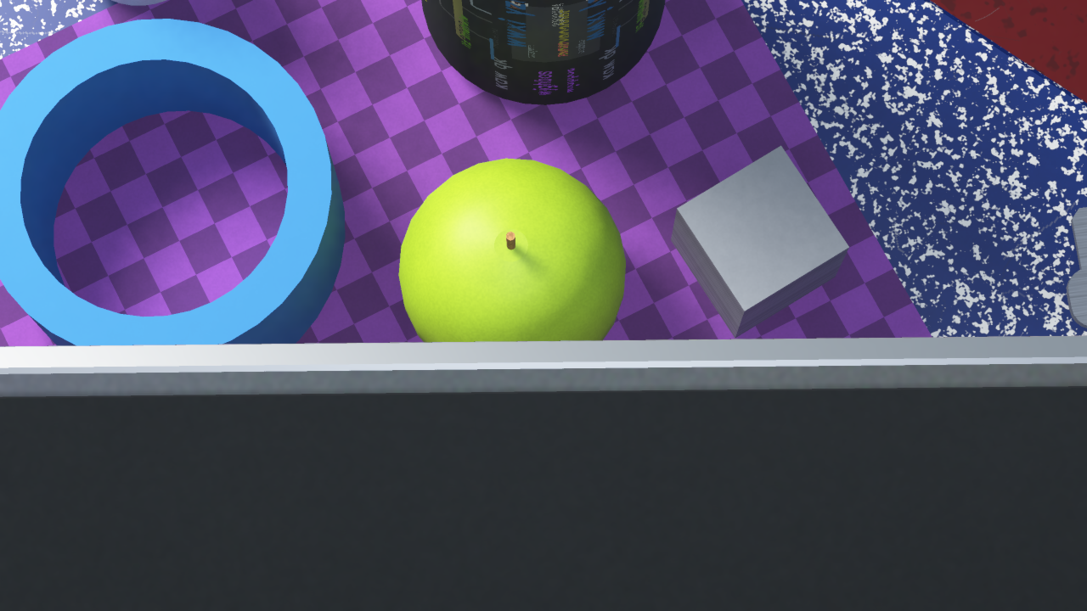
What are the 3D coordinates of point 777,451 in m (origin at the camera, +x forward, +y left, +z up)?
(0.559, -0.054, -0.034)

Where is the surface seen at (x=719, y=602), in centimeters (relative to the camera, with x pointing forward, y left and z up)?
(60.5, -4.4, -7.4)

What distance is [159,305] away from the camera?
73.1 cm

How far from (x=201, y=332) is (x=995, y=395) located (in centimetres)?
23.9

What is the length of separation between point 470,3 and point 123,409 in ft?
0.591

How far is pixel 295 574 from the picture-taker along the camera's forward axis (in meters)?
0.595

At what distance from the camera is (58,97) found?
69.6 cm

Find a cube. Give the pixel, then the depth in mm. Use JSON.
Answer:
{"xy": [758, 241], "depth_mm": 698}

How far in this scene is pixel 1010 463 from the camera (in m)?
0.563

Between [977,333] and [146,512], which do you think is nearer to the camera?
[146,512]

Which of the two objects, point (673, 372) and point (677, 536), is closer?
point (673, 372)

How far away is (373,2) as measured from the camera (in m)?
0.753

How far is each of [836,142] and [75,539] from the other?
0.917 ft

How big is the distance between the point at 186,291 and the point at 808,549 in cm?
23.2

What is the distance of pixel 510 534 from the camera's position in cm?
58.3

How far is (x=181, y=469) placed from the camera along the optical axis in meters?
0.563

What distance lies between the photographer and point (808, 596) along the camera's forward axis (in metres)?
0.604

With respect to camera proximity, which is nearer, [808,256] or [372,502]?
[372,502]
